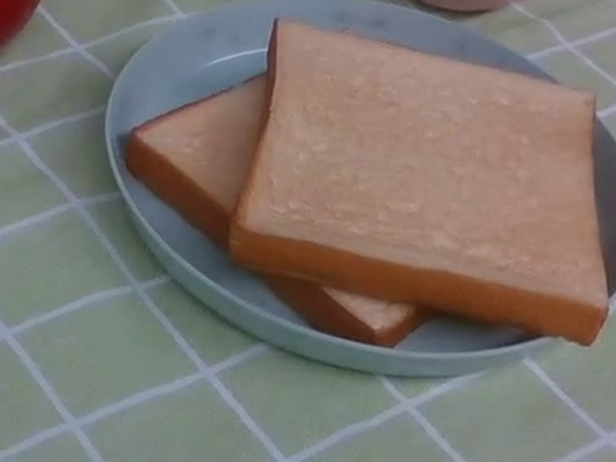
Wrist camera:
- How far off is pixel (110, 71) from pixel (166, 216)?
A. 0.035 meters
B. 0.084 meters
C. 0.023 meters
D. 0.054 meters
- B
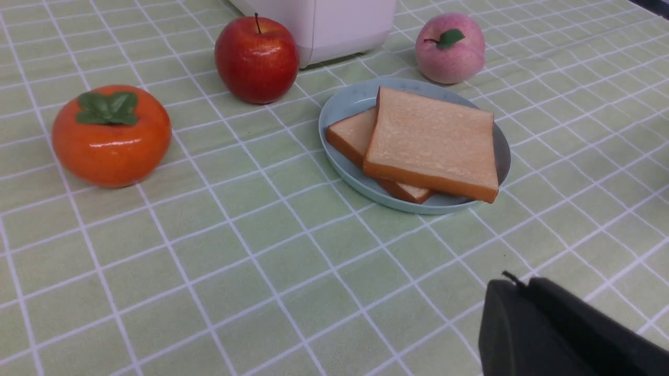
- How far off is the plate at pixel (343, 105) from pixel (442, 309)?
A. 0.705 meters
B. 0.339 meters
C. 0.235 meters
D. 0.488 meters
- C
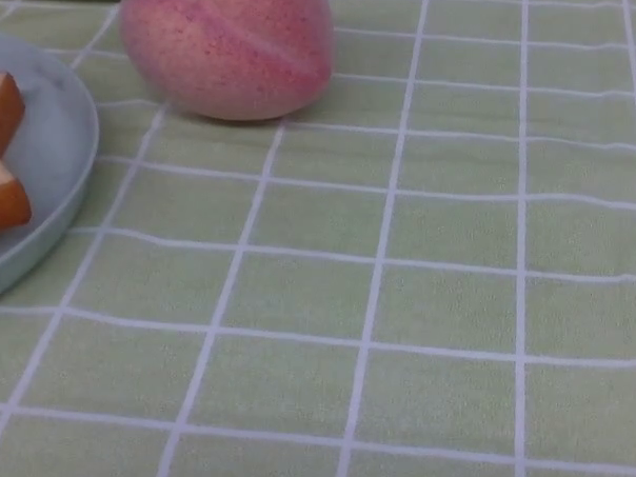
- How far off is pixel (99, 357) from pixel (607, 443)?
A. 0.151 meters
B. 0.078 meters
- A
